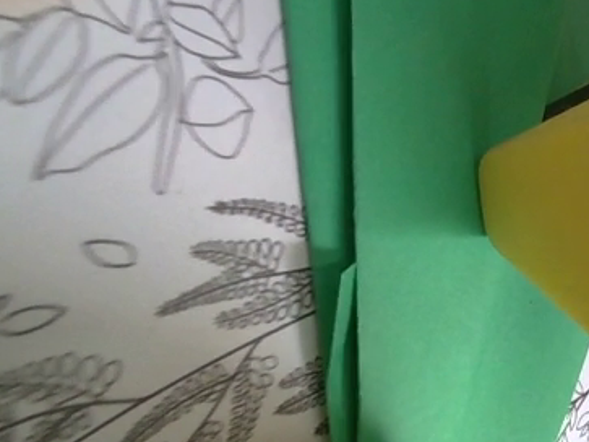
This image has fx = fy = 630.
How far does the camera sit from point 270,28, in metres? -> 0.084 m.
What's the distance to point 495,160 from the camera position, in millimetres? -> 90 mm.
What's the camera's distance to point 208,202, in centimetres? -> 7.9 cm.
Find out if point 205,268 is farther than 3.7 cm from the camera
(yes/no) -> Yes.
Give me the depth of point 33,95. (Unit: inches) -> 2.7 in.
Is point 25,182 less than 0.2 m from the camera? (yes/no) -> Yes.
